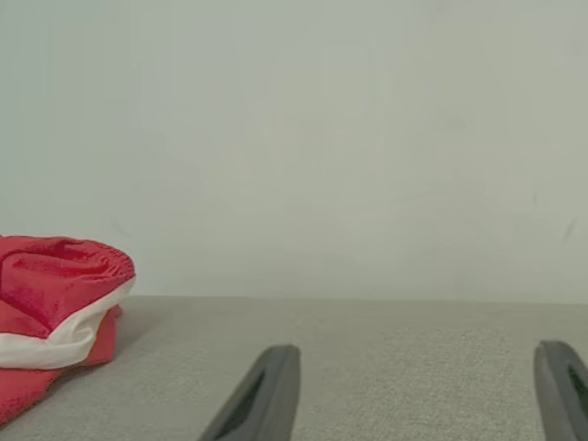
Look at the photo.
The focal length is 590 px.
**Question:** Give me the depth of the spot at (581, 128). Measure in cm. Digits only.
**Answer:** 52.6

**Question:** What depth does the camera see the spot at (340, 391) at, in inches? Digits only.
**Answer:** 13.6

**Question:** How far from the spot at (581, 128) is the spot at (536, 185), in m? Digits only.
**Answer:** 0.068

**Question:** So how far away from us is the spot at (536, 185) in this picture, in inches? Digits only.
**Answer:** 22.1

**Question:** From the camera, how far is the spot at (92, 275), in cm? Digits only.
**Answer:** 49.3

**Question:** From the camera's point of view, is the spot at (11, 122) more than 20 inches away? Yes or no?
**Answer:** Yes

